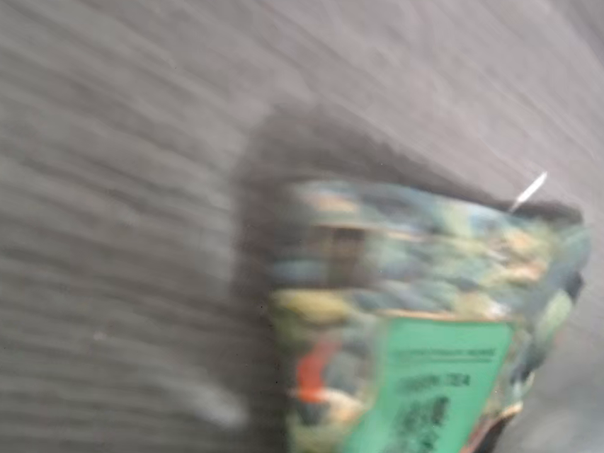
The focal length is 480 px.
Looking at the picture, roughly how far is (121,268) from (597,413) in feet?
0.450

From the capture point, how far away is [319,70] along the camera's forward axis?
0.062 metres

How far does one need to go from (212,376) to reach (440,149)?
0.048 m

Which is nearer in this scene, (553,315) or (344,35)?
(344,35)

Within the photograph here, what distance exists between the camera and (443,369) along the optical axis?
79mm

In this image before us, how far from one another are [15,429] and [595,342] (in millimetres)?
124

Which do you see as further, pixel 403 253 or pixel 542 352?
pixel 542 352

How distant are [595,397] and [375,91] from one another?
11.2 cm

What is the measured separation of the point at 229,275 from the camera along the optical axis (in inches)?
2.64

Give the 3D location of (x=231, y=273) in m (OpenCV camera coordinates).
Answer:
(-0.010, 0.006, 0.067)

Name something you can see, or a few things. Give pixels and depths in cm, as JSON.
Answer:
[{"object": "green-label tea bag", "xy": [411, 372], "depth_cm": 7.6}]

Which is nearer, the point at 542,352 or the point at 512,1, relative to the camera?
the point at 512,1

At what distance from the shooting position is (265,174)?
0.064 m

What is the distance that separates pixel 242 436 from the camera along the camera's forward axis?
7.8cm

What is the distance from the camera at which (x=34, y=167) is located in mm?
52

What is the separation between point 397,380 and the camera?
2.95 inches

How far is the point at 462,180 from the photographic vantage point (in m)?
0.079

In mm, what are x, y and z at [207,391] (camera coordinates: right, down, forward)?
(-14, 24, 72)
